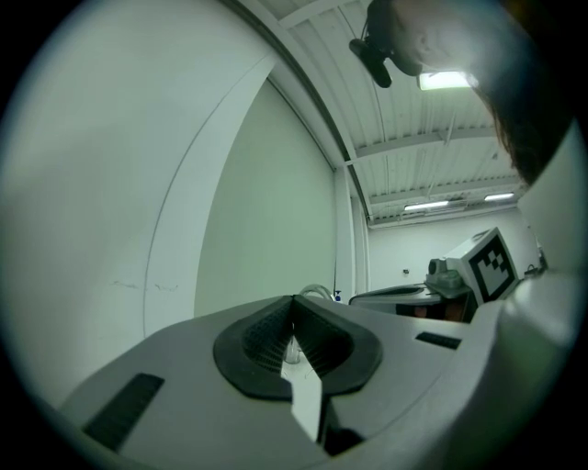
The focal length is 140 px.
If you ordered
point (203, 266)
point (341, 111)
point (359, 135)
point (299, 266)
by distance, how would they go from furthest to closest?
point (359, 135), point (341, 111), point (299, 266), point (203, 266)

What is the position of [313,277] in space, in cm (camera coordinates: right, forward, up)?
(16.0, 101.1, -34.1)

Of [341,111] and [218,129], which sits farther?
[341,111]

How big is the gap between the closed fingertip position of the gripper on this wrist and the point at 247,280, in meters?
0.486

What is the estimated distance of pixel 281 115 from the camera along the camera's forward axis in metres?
0.857

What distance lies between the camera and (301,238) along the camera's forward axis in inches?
36.00

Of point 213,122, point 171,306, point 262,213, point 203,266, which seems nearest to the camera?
point 171,306

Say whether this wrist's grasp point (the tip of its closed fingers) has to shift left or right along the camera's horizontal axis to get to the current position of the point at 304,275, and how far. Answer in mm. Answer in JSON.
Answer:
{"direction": "right", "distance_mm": 73}

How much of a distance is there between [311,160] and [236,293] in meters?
1.236

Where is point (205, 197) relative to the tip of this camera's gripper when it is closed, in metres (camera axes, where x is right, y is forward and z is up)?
(-0.204, 0.167, 0.132)

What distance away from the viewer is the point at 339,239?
1.533 m

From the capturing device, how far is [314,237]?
3.529ft

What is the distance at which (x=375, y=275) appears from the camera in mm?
3585

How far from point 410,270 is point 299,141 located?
423.4 cm

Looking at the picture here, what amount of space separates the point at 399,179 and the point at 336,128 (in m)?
1.716

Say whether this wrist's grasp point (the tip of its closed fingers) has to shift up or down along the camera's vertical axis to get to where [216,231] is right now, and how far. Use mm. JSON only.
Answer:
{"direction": "up", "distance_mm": 57}

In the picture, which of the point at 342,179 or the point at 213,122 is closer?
the point at 213,122

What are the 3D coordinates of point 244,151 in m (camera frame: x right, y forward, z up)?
(-0.222, 0.573, 0.377)

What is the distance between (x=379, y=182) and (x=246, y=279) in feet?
9.462

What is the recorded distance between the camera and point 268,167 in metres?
0.706

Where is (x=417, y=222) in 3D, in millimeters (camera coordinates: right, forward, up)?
(3643, 3222, 296)

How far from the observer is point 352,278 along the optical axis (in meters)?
1.371

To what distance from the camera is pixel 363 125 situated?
52.81 inches

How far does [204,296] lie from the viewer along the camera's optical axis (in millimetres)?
382

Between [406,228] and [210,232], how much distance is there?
184.94 inches

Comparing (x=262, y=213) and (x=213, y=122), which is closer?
(x=213, y=122)

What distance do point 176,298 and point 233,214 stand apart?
36.7cm
